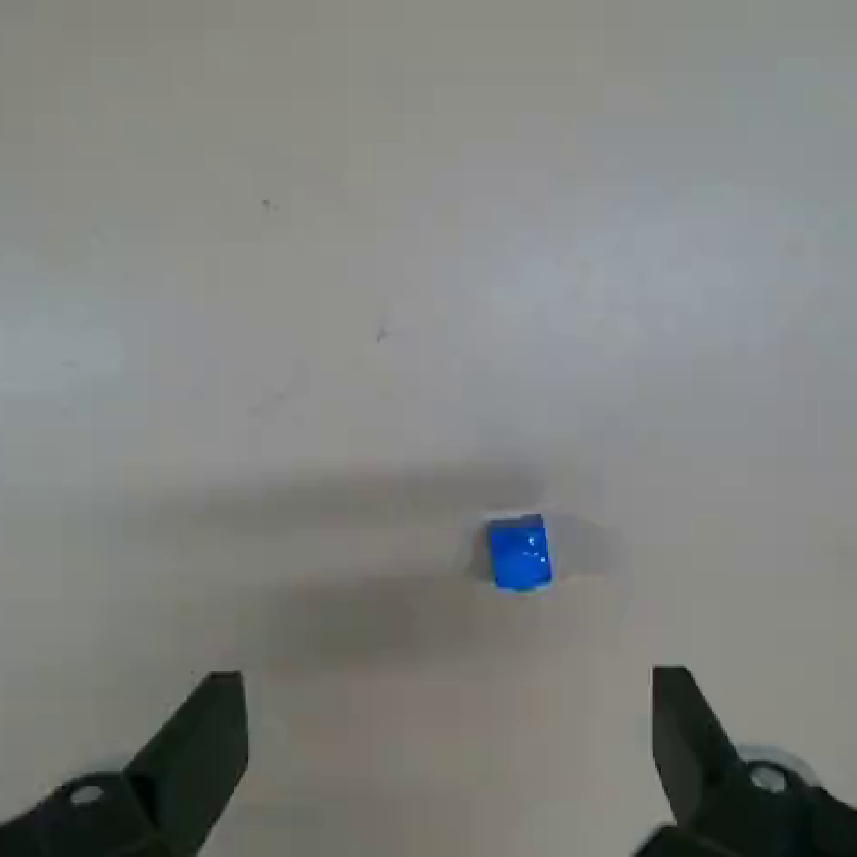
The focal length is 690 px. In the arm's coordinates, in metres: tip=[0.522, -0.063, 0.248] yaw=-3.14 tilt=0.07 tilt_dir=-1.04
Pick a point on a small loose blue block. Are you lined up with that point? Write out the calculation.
Small loose blue block: at (520, 554)
Where the gripper would land: (496, 503)
Offset right in the image ~ 0.014 m
Offset up in the image ~ -0.019 m
Image right, in the arm's axes = (cos(yaw), sin(yaw)) = (cos(-3.14), sin(-3.14)) = (-1.000, -0.002)
Image up, in the arm's axes = (-sin(yaw), cos(yaw)) = (0.002, -1.000)
Move = offset right * image right + offset up * image up = 0.014 * (-1.000, -0.002) + (-0.019) * (0.002, -1.000) = (-0.014, 0.019) m
New position = tip + move = (0.522, -0.063) + (-0.014, 0.019) = (0.508, -0.044) m
Length of the move = sqrt((-0.014)**2 + 0.019**2) = 0.024 m
Lined up (within 0.02 m)? 0.024 >= 0.02, so no
